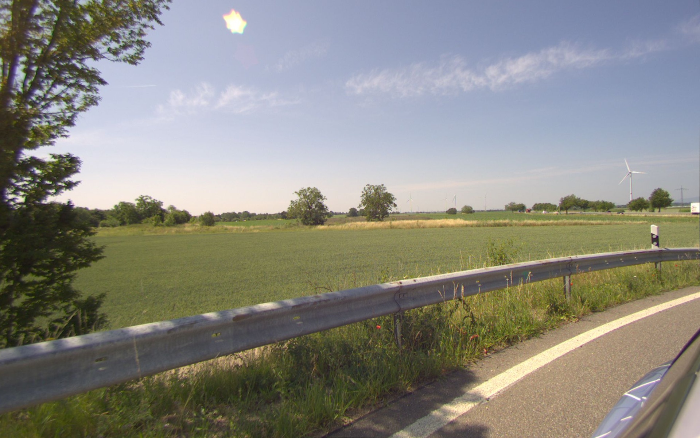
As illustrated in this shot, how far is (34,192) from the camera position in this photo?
5.94 meters

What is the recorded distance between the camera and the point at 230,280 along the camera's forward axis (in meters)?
22.1

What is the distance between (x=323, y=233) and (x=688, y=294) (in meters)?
55.0

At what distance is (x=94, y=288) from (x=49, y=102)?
18.4m

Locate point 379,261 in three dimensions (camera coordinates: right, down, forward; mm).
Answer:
(2661, 3468, 28219)

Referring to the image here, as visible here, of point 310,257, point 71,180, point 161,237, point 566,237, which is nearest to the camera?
point 71,180

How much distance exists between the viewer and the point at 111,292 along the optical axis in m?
19.5

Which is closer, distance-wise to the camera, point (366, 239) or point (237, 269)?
point (237, 269)

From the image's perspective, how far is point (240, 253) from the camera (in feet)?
120

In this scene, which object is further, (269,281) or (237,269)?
(237,269)

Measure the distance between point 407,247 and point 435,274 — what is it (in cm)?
1624

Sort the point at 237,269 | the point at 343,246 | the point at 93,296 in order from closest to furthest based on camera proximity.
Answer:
the point at 93,296, the point at 237,269, the point at 343,246

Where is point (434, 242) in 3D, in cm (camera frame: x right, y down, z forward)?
(1019, 304, 4141)

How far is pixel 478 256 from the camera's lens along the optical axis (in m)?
29.9

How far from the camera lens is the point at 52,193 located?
20.2 feet

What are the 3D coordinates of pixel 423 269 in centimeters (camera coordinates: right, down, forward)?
(508, 345, 2364)

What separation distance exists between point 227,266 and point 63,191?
22.5 m

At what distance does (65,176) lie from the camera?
6.36 m

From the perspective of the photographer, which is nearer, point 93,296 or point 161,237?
point 93,296

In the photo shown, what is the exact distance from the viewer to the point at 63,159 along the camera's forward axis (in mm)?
6019

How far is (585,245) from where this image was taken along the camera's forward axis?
35020 millimetres

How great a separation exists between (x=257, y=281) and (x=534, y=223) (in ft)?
209

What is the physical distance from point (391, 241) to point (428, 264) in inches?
688
